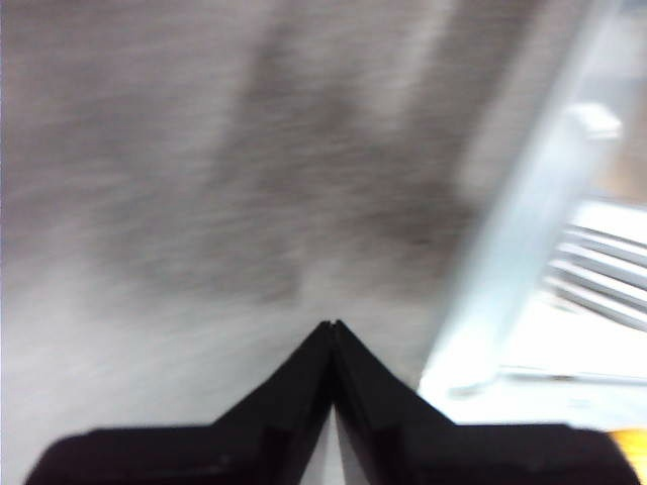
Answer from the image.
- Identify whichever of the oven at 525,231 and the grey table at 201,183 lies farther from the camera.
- The more distant is the oven.
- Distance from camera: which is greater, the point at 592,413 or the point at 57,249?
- The point at 592,413.
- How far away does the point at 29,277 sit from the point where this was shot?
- It's 104 mm away.
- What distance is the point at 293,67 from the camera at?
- Maybe 117 mm.
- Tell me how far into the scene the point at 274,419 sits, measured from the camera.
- Close to 80 mm.
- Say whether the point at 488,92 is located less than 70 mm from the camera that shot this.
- no
